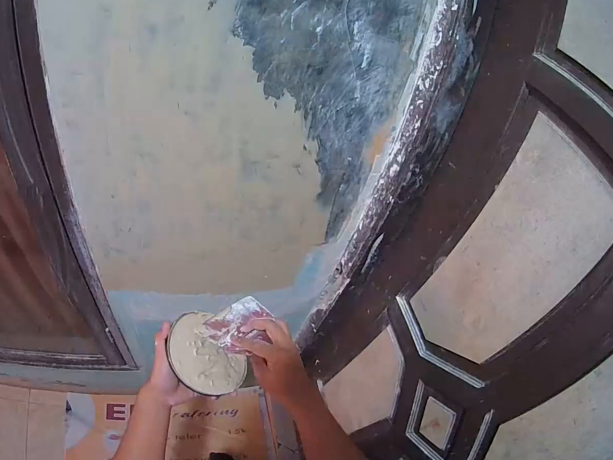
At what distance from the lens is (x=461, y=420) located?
47.8 cm

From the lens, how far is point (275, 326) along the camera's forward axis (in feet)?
1.459

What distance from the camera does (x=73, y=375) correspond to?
0.919 meters

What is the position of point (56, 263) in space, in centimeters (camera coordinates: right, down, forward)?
(-54.4, 7.7, 53.1)

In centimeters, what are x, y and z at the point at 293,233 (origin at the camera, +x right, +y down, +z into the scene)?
(-2.7, 0.8, 67.4)

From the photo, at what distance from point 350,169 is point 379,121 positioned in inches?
4.28

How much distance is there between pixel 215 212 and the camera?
564 mm

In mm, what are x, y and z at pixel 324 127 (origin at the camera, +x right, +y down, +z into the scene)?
(35, -167, 501)

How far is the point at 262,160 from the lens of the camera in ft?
1.688

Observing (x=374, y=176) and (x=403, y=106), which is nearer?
(x=403, y=106)

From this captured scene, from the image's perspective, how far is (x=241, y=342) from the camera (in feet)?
1.442

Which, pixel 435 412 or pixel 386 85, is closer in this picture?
pixel 386 85

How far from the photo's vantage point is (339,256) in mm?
776

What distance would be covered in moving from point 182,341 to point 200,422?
1.109m

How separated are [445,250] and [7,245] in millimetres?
1289

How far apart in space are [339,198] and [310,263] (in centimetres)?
20.4

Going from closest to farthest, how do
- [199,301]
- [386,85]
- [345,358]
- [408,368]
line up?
[386,85], [408,368], [199,301], [345,358]

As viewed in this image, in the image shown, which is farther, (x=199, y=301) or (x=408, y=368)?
(x=199, y=301)

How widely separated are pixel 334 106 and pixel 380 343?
1.911 ft

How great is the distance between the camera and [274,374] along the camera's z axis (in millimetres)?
412

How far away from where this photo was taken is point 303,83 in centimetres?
43.5

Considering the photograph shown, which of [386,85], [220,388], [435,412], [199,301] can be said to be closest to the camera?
[220,388]

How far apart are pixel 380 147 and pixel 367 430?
2.439ft
